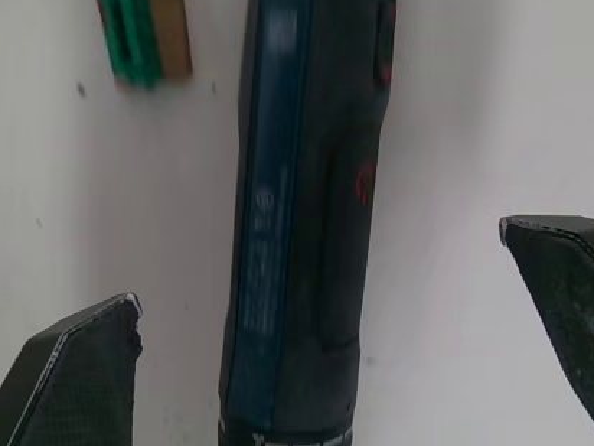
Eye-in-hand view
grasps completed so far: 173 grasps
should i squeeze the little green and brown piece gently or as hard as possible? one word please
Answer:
gently
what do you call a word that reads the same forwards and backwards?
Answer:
it's called a palindrome.
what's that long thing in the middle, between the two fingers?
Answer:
a dark electric screwdriver
Give me the direct distance from the electric screwdriver at column 304, row 205 to the surface at column 430, row 347. Give it in mm. Just the number.
Answer:
56
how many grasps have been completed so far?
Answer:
173 grasps have been completed so far.
Is it the surface at column 98, row 287 or the electric screwdriver at column 304, row 205 that's farther from the camera?
Answer:
surface at column 98, row 287
The surface at column 121, row 406 or the surface at column 98, row 78: which one is farther away from the camera?
Answer:
surface at column 98, row 78
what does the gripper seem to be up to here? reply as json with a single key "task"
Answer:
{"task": "reaching to grasp the electric screwdriver"}
